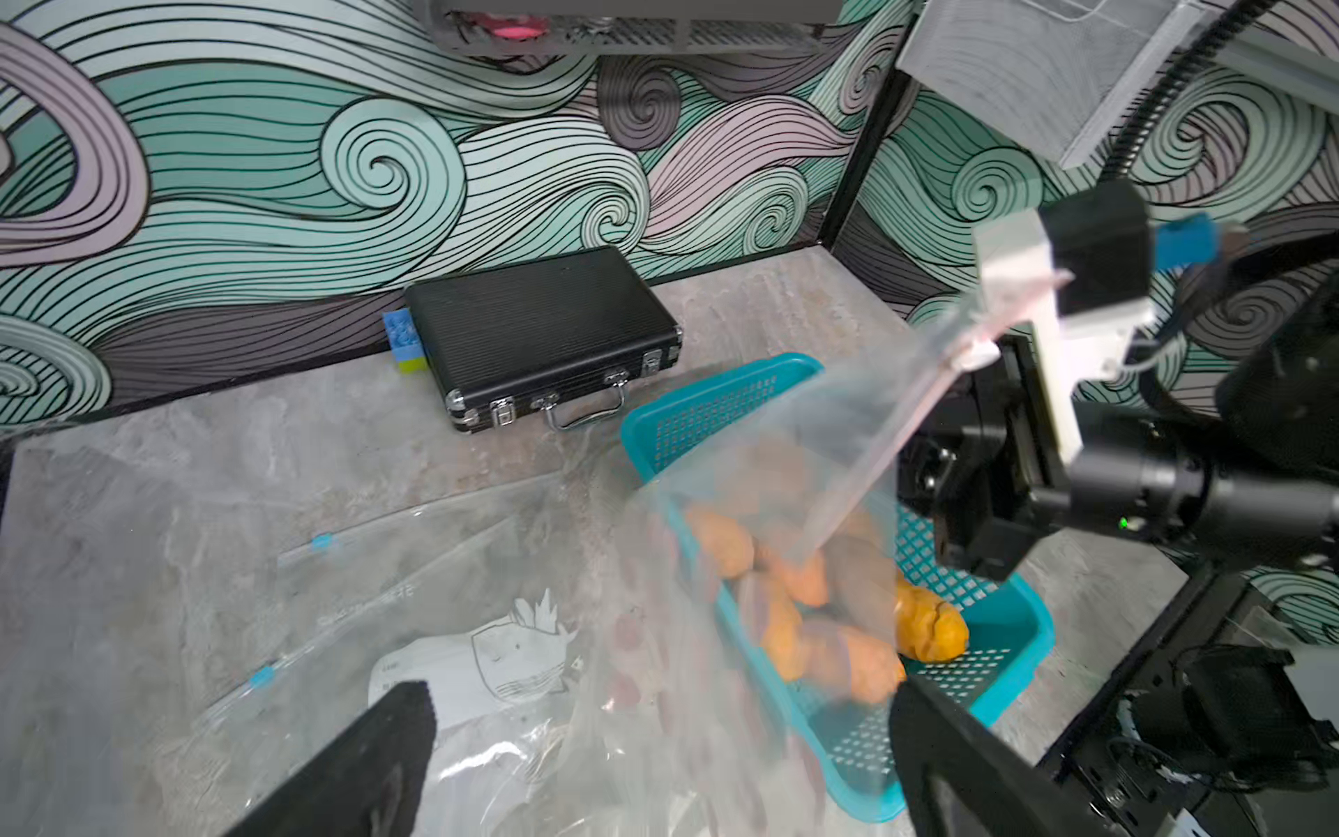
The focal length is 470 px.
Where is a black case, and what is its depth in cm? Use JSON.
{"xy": [541, 333], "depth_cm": 56.9}
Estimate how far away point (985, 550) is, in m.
0.211
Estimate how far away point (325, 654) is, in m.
0.401
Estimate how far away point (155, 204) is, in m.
0.428
